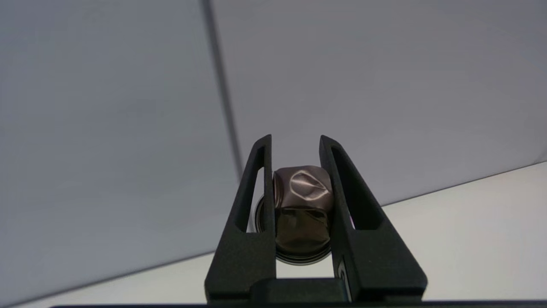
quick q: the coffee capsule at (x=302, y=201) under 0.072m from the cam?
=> nope
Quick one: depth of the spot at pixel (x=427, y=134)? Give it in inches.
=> Roughly 12in.
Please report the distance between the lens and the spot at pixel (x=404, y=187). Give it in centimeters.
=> Roughly 35cm.
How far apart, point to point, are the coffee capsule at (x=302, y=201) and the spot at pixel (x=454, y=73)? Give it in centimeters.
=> I get 26cm.
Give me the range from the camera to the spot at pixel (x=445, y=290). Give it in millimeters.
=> I'd estimate 279mm.
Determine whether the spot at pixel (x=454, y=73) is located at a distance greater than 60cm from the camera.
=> nope
